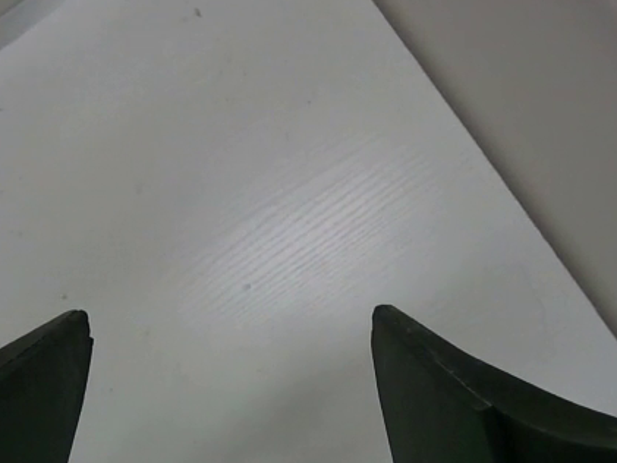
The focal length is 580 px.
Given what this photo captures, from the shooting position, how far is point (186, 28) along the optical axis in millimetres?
371

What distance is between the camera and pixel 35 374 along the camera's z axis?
0.350 feet

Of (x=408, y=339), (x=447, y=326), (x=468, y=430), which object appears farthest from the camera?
(x=447, y=326)

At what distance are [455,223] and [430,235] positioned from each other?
0.016 metres

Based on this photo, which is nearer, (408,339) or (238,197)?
(408,339)

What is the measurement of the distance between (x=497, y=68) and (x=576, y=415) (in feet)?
0.818

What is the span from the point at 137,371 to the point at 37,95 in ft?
0.637

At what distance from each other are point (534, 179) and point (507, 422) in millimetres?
277

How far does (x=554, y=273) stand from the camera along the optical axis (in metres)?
0.345

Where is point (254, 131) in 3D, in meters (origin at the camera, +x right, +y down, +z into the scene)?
(-0.034, -0.062, 0.362)

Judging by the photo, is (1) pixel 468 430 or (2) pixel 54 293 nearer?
(1) pixel 468 430

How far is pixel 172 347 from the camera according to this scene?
0.349 m

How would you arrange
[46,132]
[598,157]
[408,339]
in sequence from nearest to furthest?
[408,339]
[598,157]
[46,132]

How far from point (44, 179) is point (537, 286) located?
31.1 cm

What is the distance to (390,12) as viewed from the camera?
1.179ft

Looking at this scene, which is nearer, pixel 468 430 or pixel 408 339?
pixel 468 430

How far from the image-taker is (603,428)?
7.4 centimetres

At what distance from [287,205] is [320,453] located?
148 millimetres

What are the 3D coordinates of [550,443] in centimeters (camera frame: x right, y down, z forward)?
(2.6, 2.3, 6.5)

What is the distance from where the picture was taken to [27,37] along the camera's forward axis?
0.377 meters

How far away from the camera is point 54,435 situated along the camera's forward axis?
11.6 cm

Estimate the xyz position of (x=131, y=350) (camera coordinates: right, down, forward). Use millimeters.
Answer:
(-111, 74, 350)

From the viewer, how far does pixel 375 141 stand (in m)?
0.357
